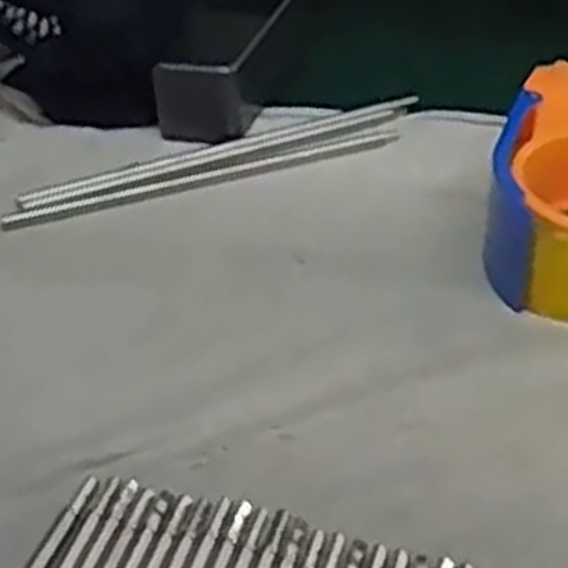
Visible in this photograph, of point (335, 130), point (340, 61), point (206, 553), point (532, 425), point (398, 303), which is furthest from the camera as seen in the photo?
point (340, 61)

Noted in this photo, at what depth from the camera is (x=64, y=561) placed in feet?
1.39

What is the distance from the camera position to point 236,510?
0.43 meters

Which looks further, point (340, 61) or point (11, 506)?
point (340, 61)

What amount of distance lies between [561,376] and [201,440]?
6.12 inches

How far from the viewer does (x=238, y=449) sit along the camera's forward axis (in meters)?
0.47

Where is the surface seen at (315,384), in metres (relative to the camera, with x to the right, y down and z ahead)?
(0.014, 0.044, 0.493)

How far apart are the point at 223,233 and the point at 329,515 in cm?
19.7

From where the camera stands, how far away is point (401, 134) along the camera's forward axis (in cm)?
67.1

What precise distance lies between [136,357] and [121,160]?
18.4cm

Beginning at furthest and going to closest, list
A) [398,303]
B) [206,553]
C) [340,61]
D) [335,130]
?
[340,61]
[335,130]
[398,303]
[206,553]

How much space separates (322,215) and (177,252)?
0.08 metres

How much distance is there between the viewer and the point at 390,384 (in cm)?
48.8

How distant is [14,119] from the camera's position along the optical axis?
2.328 feet

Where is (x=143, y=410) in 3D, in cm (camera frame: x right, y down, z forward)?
(-6.1, 5.5, 49.3)

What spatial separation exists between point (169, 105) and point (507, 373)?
0.941 feet

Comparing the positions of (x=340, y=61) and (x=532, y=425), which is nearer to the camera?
(x=532, y=425)

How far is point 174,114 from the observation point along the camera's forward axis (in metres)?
0.68

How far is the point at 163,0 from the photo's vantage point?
685 mm

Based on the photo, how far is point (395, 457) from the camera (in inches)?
18.02

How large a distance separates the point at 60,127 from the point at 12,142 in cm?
3.1

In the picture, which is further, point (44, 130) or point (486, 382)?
point (44, 130)

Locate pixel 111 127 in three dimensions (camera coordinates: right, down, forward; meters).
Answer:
(-0.107, -0.097, 0.696)
